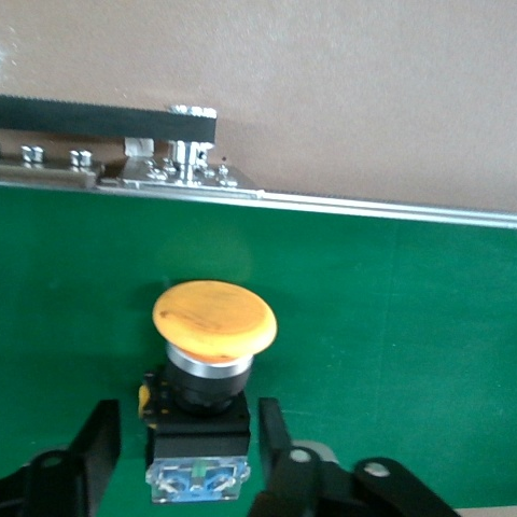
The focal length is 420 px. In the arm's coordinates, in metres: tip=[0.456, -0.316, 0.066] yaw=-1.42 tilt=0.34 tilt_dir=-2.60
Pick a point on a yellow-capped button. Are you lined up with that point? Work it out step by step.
Yellow-capped button: pixel (212, 323)
Spot straight below the gripper: (189, 420)
Gap right in the picture ≈ 0.009 m
Gap up in the picture ≈ 0.051 m
Picture right, in the arm's axes = (cos(yaw), sin(yaw)) = (cos(-1.42), sin(-1.42)) = (0.150, -0.989)
Picture up, in the arm's axes = (-sin(yaw), cos(yaw)) = (0.989, 0.150)
Move = gap right × picture right + gap up × picture up = 0.009 × (0.150, -0.989) + 0.051 × (0.989, 0.150) = (0.052, -0.001) m
Target = tip + move = (0.456, -0.316) + (0.052, -0.001) = (0.508, -0.317) m
Length of the move = √(0.052² + (-0.001)²) = 0.052 m
Lined up (within 0.02 m)? 0.052 ≥ 0.02, so no
